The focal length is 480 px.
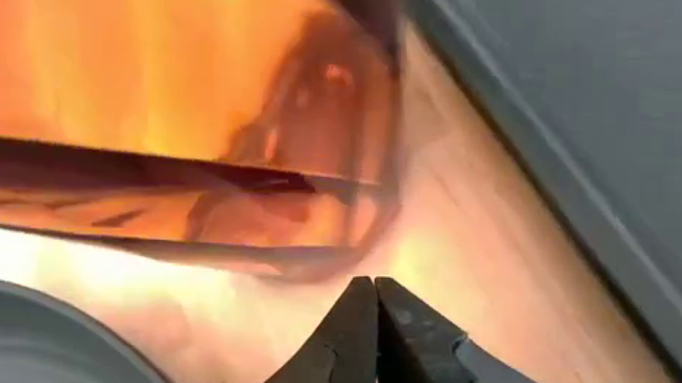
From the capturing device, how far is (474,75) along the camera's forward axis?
14.4 cm

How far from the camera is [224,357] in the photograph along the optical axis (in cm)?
13.3

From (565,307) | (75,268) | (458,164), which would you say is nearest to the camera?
(565,307)

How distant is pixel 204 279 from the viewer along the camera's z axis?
14.1 cm

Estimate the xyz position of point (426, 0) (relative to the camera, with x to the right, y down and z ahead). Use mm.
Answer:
(28, -63, 159)

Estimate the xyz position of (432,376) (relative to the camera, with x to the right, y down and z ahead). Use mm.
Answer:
(12, 25, 64)

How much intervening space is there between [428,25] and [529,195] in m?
0.07

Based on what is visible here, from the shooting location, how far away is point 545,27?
0.15 m

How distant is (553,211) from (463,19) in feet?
0.23

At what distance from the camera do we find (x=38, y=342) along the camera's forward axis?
0.15 metres

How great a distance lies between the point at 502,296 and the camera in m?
0.12

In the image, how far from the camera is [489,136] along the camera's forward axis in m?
0.14

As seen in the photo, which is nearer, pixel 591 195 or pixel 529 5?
pixel 591 195

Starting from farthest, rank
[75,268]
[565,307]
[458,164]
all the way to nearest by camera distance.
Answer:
[75,268], [458,164], [565,307]

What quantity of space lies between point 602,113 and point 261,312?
4.31 inches

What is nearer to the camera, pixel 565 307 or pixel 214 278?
pixel 565 307

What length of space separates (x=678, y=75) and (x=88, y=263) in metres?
0.19

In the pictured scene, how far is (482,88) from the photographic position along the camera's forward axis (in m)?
0.14

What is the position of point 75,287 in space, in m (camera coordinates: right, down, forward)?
(-0.089, 0.032, 0.154)

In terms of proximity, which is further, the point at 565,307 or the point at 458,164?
the point at 458,164

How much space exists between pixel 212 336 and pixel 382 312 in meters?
0.07

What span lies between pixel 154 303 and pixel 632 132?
0.479 ft

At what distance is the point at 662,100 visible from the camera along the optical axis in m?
0.13
